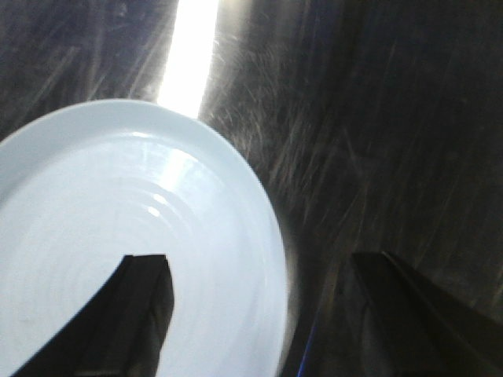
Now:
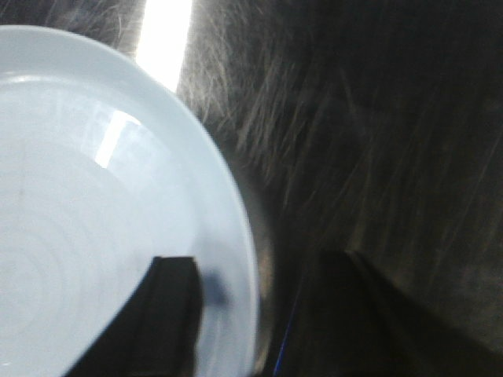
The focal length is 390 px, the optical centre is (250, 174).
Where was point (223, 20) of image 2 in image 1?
[259, 93]
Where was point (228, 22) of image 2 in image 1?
[263, 95]
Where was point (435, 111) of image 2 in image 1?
[411, 159]
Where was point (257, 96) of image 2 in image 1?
[283, 147]
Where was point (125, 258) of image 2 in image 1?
[187, 262]
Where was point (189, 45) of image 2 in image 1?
[235, 111]
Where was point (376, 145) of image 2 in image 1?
[370, 183]
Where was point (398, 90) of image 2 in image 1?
[385, 144]
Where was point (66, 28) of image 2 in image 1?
[145, 98]
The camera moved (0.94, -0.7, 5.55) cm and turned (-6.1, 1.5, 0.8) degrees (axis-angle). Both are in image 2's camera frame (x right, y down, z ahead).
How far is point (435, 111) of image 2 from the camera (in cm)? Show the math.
In image 1: (411, 159)
Lens distortion: small
Without the rotation = (411, 159) rotated by (6.1, -1.5, -0.8) degrees = (400, 115)
Parallax in x = 400 - 435 = -35 px
Pixels from centre = 400 - 250 = 150 px
Depth = (focal length · move right - pixels from centre · move ahead) / parallax = (390 · 0.94 - 150 · 5.55) / (-35) = (366.6 - 832.5) / (-35) = -465.9 / (-35) = 13.3 cm
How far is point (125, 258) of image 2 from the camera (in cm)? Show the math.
In image 1: (187, 262)
Lens distortion: small
Without the rotation = (187, 262) rotated by (6.1, -1.5, -0.8) degrees = (179, 220)
Parallax in x = 179 - 125 = 54 px
Pixels from centre = 179 - 250 = -71 px
Depth = (focal length · move right - pixels from centre · move ahead) / parallax = (390 · 0.94 - (-71) · 5.55) / 54 = (366.6 - (-394.05)) / 54 = 760.65 / 54 = 14.1 cm
